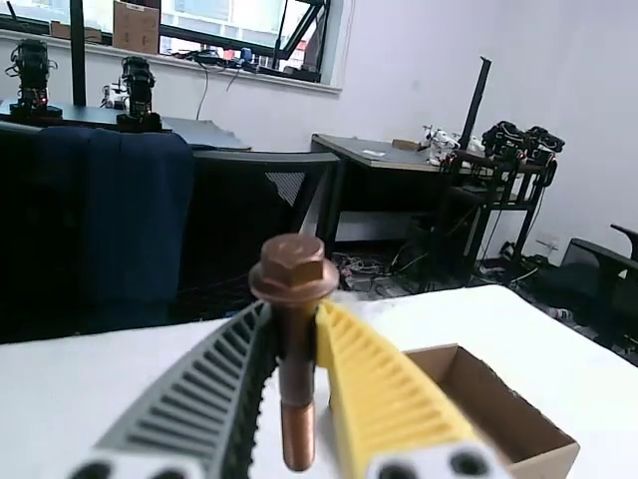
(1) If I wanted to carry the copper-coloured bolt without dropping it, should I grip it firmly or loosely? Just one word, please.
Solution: Firmly
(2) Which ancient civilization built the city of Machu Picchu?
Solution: Machu Picchu was built by the Inca.
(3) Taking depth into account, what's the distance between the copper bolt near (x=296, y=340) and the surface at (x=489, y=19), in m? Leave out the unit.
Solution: 2.92
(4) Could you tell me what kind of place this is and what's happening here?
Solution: This looks like a robotics workspace, with desks, office chairs and black robotic equipment in the background. In front, a gripper with one dark finger and one yellow finger is holding up a metal fastener over a white table.
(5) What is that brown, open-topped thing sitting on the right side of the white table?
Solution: It is an open cardboard box.
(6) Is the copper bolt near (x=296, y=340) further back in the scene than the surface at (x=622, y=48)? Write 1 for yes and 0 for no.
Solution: 0
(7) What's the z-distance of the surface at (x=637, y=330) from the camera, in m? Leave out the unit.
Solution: 1.71
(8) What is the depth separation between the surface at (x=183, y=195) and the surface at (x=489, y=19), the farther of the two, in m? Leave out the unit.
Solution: 2.00
